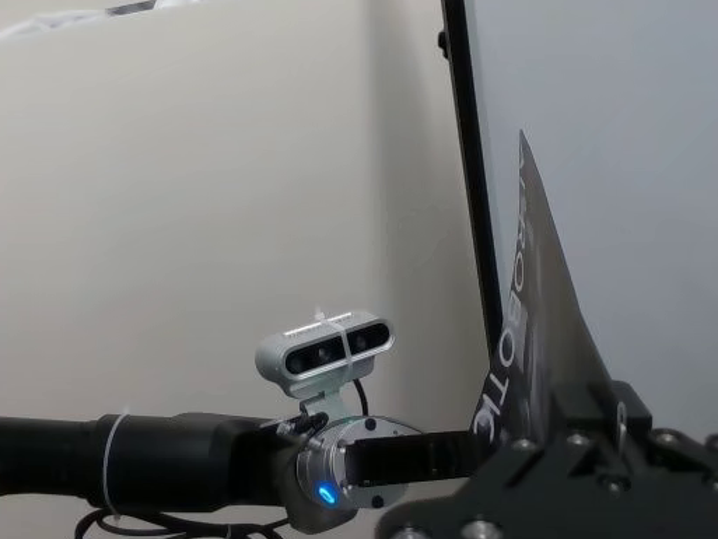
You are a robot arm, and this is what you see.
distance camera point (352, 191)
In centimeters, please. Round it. 76
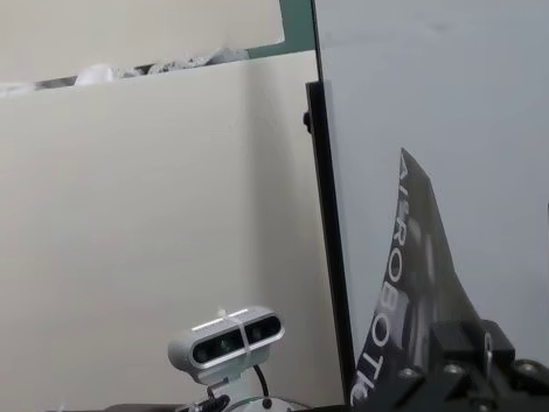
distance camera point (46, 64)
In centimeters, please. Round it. 83
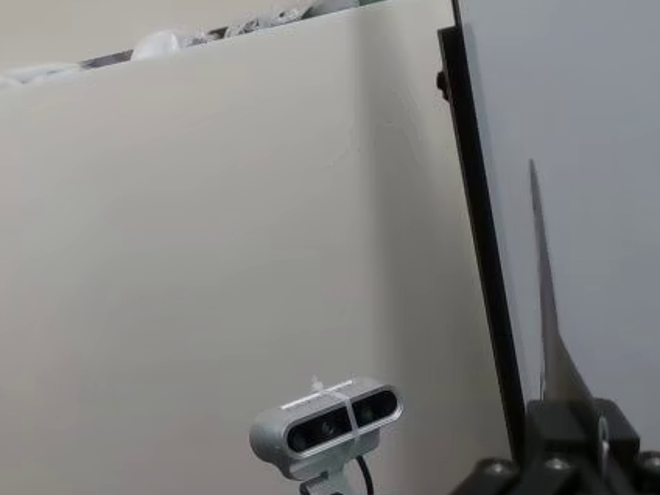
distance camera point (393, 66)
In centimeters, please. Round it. 77
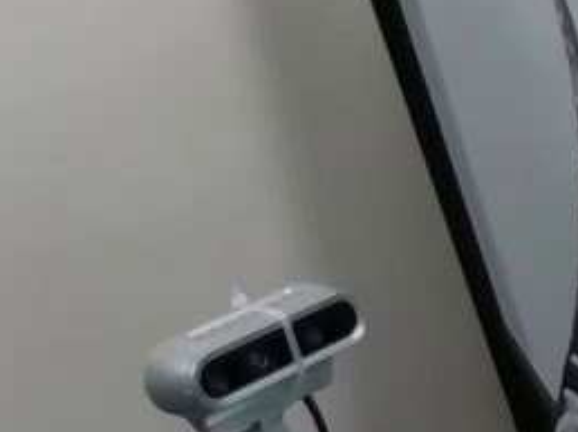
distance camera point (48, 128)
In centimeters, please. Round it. 78
